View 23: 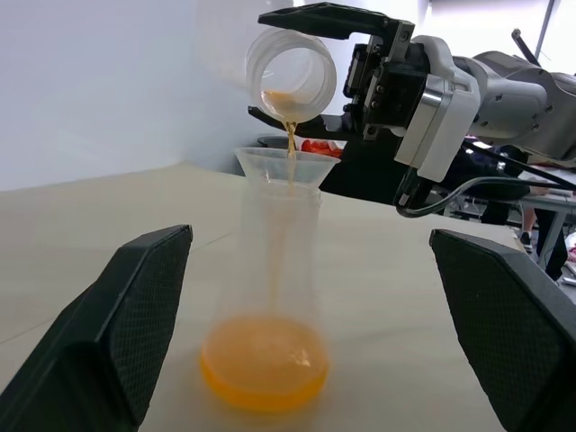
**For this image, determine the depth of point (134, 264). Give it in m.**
0.07 m.

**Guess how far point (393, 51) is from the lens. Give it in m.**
0.19 m.

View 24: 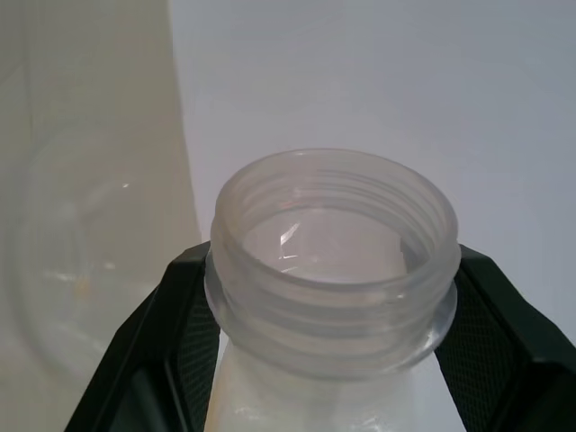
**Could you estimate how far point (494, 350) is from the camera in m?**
0.06 m.

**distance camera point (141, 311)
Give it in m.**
0.07 m.

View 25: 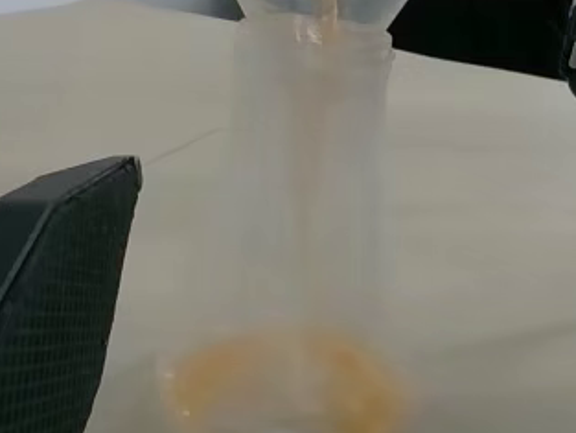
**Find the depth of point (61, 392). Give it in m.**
0.08 m.

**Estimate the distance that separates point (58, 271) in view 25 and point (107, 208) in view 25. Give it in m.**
0.02 m.

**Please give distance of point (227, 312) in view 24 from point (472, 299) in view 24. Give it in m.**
0.05 m.

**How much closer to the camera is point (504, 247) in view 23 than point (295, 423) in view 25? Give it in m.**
0.18 m.

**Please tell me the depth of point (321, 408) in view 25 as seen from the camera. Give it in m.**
0.26 m.

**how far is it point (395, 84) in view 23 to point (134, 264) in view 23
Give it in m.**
0.17 m.

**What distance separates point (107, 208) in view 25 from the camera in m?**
0.09 m.

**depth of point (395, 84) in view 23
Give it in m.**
0.19 m.

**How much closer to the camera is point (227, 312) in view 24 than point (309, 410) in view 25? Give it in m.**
0.18 m.

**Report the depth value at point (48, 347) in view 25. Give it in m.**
0.07 m.

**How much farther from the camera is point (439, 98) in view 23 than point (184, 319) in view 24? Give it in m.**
0.12 m.

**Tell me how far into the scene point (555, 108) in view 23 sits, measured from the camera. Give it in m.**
0.25 m.

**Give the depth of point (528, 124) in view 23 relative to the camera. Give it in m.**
0.25 m.

